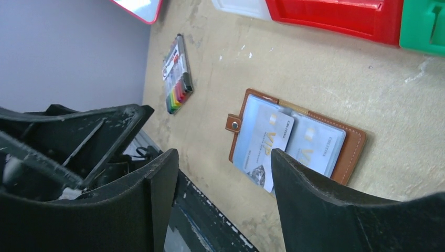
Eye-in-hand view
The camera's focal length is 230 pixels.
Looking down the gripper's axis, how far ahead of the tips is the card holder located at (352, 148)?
1.9 centimeters
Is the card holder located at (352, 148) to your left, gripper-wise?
no
